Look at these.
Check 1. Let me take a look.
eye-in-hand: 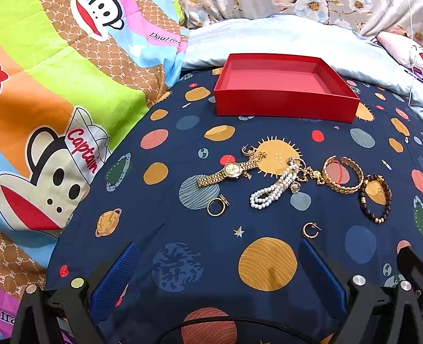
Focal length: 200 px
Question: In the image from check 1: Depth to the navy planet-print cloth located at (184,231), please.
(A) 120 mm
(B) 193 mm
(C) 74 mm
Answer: B

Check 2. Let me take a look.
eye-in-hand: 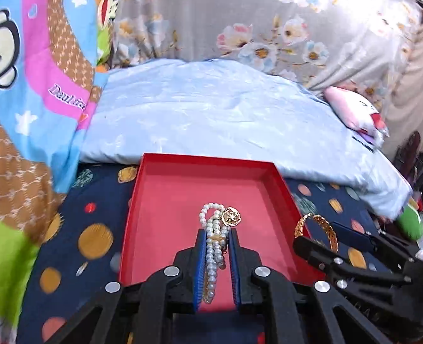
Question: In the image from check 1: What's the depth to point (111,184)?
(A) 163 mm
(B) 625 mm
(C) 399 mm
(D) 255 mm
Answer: D

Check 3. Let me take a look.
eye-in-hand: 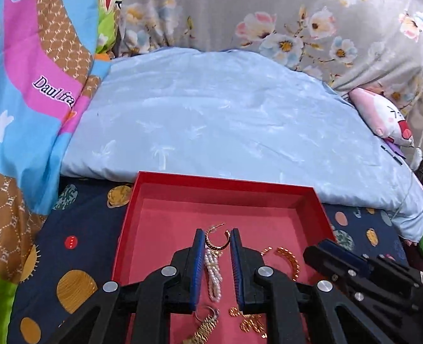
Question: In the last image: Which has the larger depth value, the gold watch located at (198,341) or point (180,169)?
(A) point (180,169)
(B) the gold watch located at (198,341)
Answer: A

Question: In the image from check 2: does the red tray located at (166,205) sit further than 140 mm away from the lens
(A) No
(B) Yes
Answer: B

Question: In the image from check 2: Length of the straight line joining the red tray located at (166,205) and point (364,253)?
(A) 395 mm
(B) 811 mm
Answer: A

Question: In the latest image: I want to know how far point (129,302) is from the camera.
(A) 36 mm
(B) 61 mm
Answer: B

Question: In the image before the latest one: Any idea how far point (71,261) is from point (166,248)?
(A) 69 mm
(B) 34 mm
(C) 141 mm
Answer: C

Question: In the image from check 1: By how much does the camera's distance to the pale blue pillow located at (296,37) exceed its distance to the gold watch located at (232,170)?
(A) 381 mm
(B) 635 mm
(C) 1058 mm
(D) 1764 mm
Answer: A

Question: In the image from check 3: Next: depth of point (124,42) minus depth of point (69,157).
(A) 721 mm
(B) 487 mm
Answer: B

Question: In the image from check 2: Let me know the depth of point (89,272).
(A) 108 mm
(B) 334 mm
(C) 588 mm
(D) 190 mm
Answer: D

